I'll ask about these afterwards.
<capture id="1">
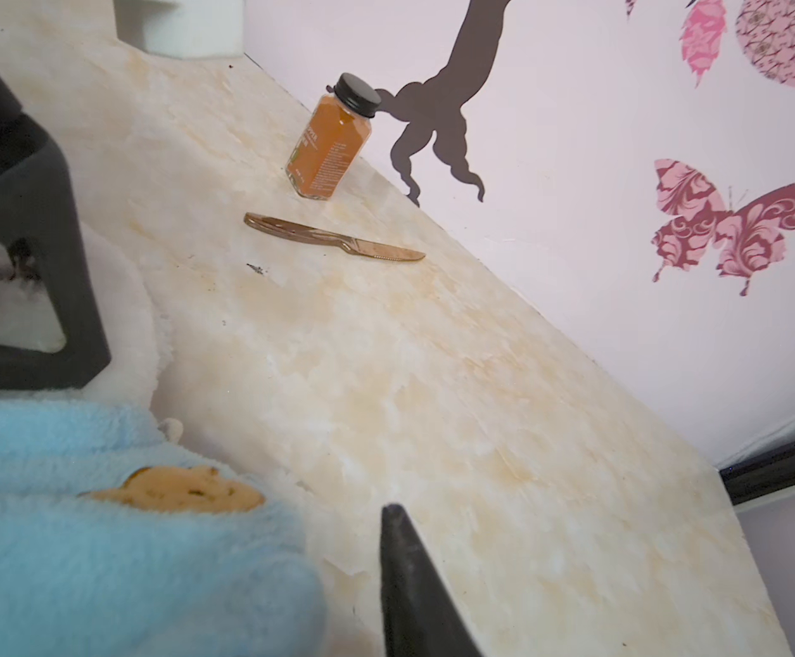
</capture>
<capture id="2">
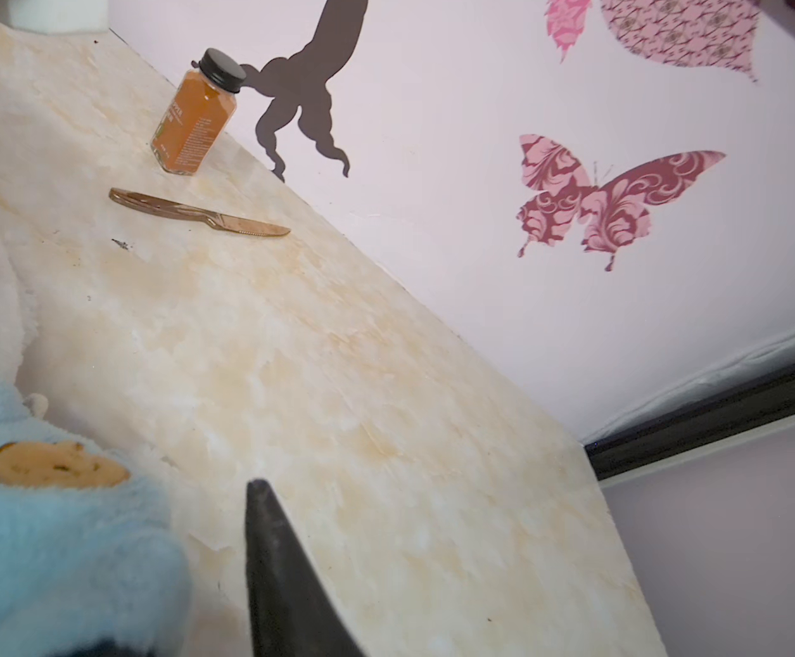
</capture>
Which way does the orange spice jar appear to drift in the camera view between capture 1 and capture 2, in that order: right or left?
Left
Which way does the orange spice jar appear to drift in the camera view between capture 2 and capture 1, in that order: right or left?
Right
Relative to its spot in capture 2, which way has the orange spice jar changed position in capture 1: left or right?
Right
